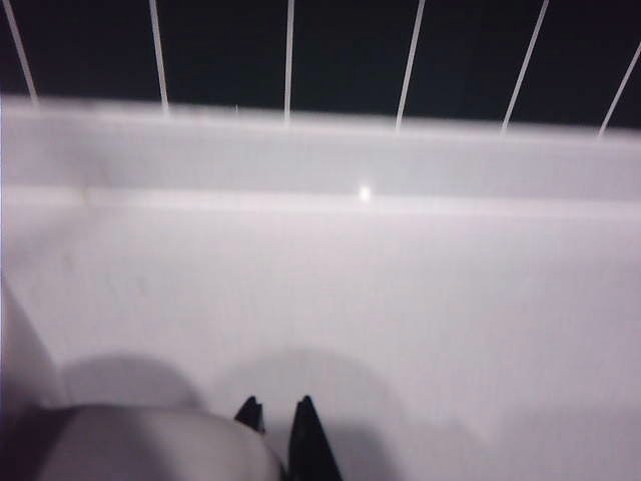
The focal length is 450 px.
Checking: how far is the point at (432, 121) from my camera right now?
[a] 21.6 centimetres
[b] 31.4 centimetres
b
As seen in the photo, which lies farther from the camera: the point at (519, 408) or the point at (59, 129)?
[a] the point at (59, 129)
[b] the point at (519, 408)
a
distance from camera to the point at (378, 353)?
[a] 43.9 centimetres
[b] 155.4 centimetres
[c] 23.4 centimetres
[d] 82.6 centimetres
c
does the point at (243, 176) exceed 16 centimetres in distance from the camera
[a] Yes
[b] No
a
In the actual world, the point at (243, 176) is how far from the point at (395, 310)?
[a] 6.4 centimetres
[b] 13.6 centimetres
b
What's the distance from my viewpoint to the point at (188, 312)?
[a] 24.3 centimetres
[b] 55.0 centimetres
[c] 36.6 centimetres
a
what is distance between the point at (378, 353) and the point at (432, 121)
[a] 3.8 centimetres
[b] 16.7 centimetres
[c] 7.9 centimetres
[d] 1.8 centimetres
b
Can you measure the point at (59, 129) to the point at (188, 312)?
[a] 14.2 centimetres
[b] 47.4 centimetres
[c] 26.0 centimetres
a
